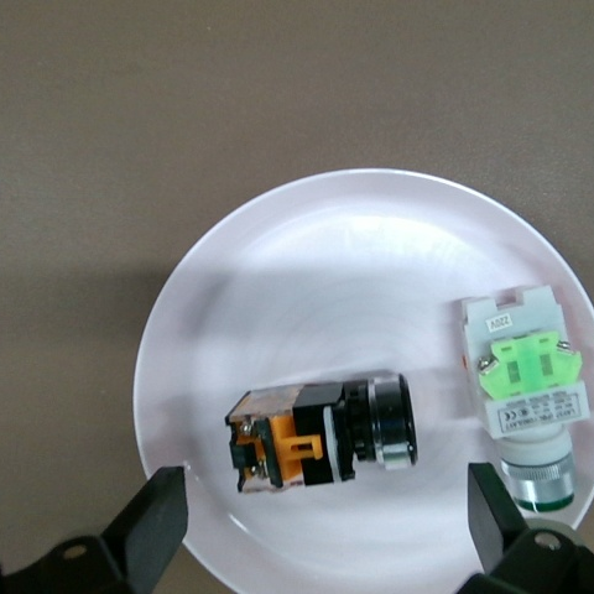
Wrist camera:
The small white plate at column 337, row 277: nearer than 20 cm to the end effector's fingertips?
yep
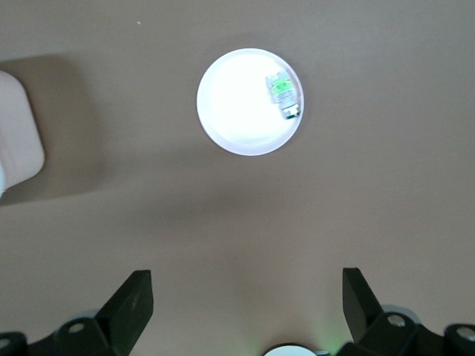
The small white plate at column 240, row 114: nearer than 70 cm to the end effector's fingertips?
yep
